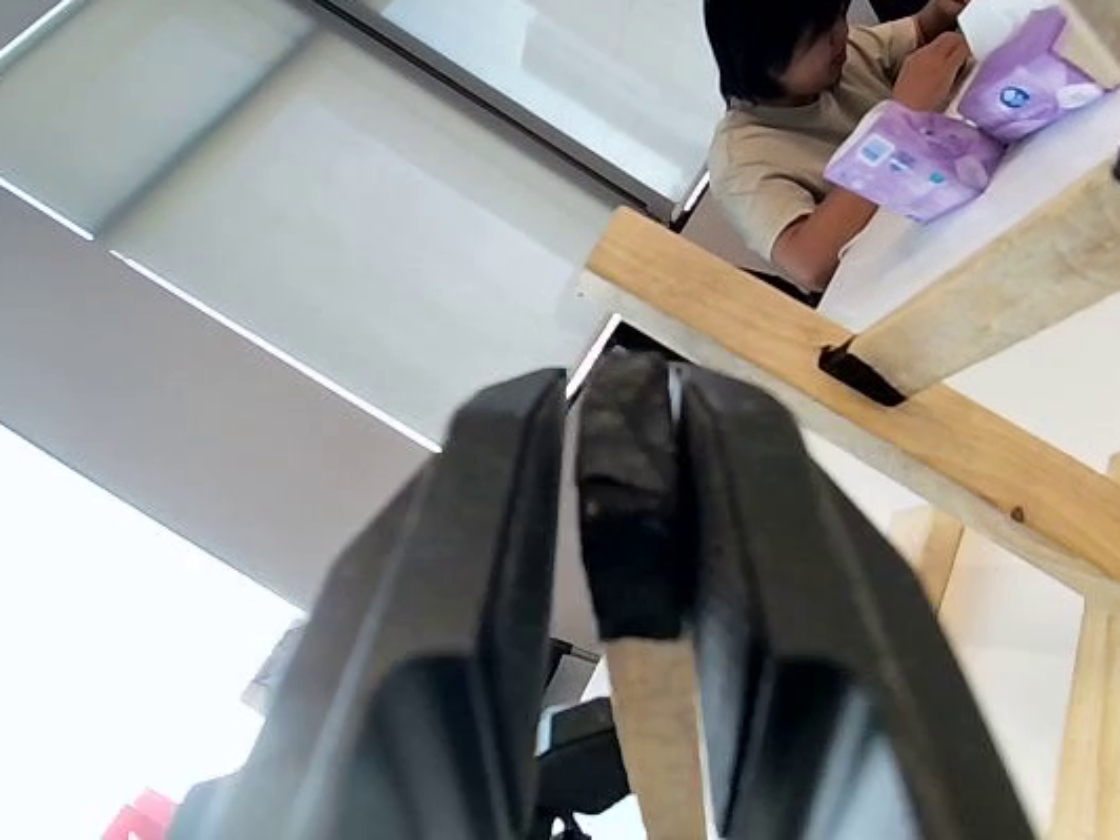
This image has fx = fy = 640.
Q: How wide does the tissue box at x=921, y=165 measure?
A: 12.4 cm
